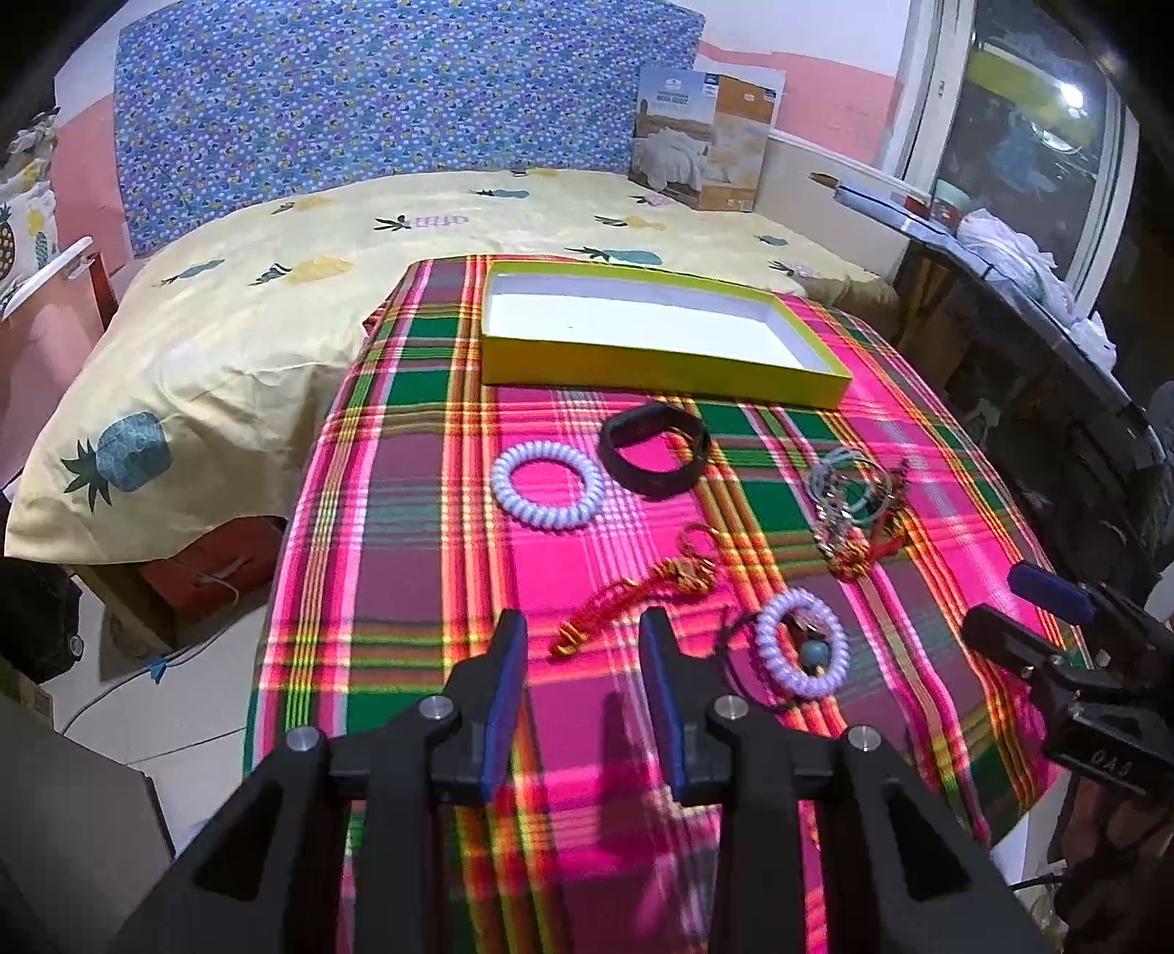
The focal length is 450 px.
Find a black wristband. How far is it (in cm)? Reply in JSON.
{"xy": [633, 425], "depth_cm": 24.6}
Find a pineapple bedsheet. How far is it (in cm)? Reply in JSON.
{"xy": [250, 312], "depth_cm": 43.7}
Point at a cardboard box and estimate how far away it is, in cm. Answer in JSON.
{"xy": [703, 127], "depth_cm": 101.3}
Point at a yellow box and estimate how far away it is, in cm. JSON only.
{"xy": [556, 323], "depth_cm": 33.5}
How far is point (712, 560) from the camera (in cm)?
20.5
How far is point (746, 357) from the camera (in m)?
0.351
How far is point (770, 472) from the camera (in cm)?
25.6
